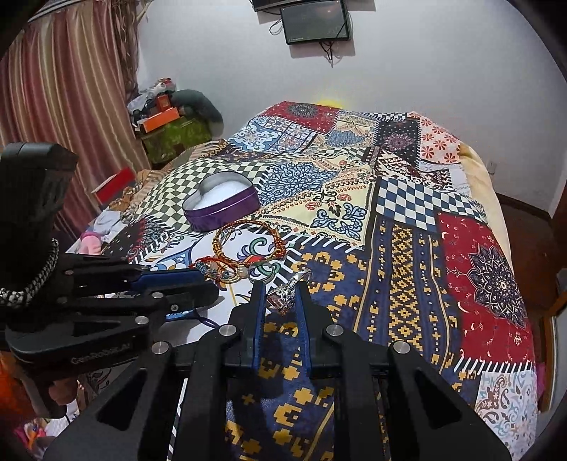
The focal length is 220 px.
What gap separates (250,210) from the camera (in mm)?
281

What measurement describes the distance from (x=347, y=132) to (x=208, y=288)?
2.122ft

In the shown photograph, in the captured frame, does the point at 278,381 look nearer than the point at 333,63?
Yes

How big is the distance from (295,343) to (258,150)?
1.641ft

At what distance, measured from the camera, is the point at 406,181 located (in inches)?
10.37

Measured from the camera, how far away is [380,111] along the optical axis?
1.115m

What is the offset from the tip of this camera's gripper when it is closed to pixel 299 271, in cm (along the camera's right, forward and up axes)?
(1.7, 4.0, 0.8)

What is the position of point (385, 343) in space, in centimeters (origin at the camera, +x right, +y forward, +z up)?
(6.8, 11.3, -6.8)

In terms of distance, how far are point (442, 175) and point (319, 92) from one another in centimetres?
111.9

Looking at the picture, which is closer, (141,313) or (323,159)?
(141,313)

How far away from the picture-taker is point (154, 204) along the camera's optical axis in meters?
0.350

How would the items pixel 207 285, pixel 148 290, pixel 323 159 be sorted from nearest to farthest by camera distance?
pixel 148 290 < pixel 207 285 < pixel 323 159

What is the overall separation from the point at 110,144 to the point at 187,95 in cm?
78.4

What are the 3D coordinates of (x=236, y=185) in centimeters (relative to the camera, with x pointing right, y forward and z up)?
(-5.7, 30.3, 7.0)

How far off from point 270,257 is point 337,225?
0.078 metres

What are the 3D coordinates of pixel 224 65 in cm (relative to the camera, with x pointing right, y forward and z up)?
(-38.8, 125.0, 127.4)

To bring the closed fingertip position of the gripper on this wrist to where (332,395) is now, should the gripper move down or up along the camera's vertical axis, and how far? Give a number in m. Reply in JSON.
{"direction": "down", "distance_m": 0.045}

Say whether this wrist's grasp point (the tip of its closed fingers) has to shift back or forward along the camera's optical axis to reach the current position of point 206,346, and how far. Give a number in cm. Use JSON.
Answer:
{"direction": "back", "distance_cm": 6.1}

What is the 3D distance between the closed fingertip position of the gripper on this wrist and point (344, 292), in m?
0.051

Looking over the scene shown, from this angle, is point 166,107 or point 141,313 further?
point 166,107

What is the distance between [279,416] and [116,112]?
2.139 m

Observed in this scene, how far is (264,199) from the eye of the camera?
304 millimetres

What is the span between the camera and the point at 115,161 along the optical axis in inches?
55.85

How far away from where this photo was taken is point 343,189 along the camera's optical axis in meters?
0.245

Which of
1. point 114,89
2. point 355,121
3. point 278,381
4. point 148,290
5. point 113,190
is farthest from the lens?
point 114,89

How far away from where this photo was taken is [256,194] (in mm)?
279

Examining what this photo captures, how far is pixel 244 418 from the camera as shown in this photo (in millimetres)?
77
